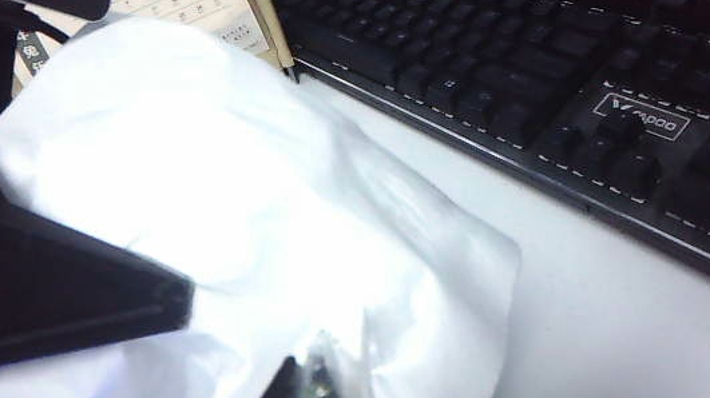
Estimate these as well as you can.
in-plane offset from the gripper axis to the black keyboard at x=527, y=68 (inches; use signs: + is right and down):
(3.4, 1.9)
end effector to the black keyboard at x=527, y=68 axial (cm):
21.0
